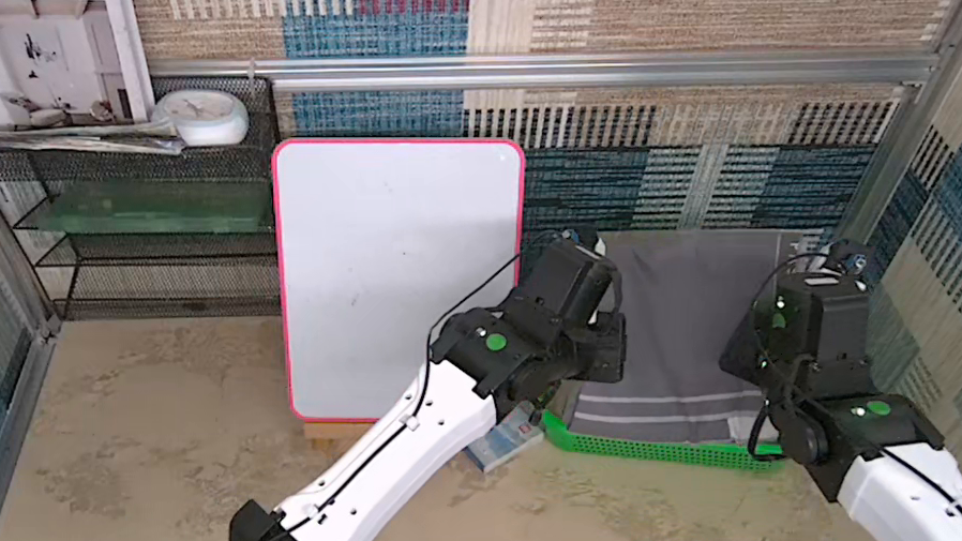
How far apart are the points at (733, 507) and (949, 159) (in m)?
0.49
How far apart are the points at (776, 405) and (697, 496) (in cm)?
39.4
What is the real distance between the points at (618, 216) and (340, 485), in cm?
73.8
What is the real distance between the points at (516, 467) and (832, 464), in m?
0.50
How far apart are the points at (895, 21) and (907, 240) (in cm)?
27.6
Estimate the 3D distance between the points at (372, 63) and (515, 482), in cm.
54.2
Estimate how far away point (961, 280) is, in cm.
96.0
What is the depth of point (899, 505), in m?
0.52
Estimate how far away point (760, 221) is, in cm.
116.5
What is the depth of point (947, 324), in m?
0.99
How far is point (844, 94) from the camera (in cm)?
101.3
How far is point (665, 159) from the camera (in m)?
1.09
